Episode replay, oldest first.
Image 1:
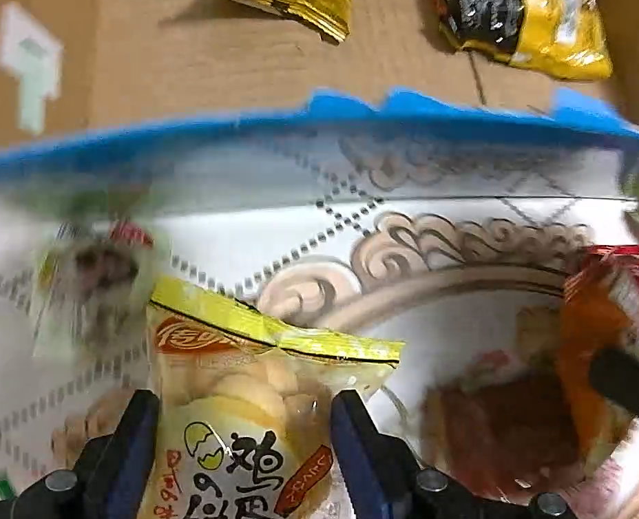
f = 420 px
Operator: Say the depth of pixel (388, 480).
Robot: 3.0 in.
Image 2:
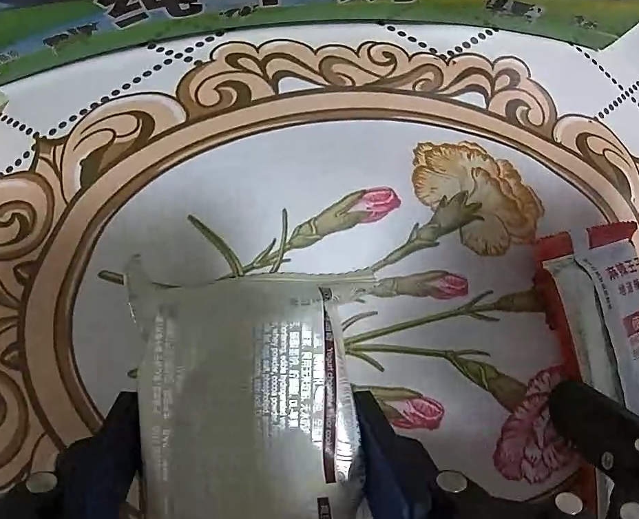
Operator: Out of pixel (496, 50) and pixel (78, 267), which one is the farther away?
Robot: Pixel (496, 50) is farther.
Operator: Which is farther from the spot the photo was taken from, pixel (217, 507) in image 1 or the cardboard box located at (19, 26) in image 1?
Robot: Farther: the cardboard box located at (19, 26) in image 1
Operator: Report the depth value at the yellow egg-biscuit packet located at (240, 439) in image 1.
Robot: Around 3.9 in.
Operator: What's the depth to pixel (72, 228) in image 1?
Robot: It's about 6.2 in away.
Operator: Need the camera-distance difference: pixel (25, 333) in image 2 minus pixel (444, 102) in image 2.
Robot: That's about -1.4 in.
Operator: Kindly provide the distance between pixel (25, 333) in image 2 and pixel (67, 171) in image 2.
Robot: 2.4 in or so.
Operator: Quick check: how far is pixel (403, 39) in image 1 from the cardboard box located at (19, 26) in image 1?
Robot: Best guess: 6.8 in.
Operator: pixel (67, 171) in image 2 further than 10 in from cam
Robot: No.
